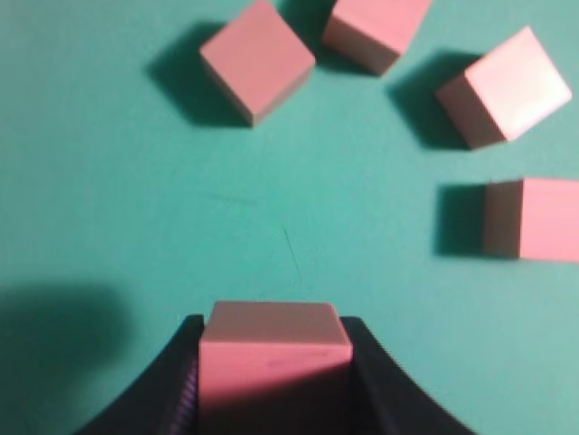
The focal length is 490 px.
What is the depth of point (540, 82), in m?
0.18
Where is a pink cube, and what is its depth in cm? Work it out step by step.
Pixel: (275, 360)
Endpoints: (199, 383), (347, 383)
Size in the image = 347 - 199 = 148 px
Physical size ≈ 2.9 cm
Distance = focal length · physical size / size in the image = 490 · 2.9 / 148 = 9.6 cm
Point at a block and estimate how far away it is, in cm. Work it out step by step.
Pixel: (512, 88)
Endpoints: (480, 59), (529, 129)
Size in the image = √((529 - 480)² + (129 - 59)²) = 85 px
Physical size ≈ 3.1 cm
Distance = focal length · physical size / size in the image = 490 · 3.1 / 85 = 17.9 cm
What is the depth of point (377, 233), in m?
0.21
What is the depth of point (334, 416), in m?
0.10
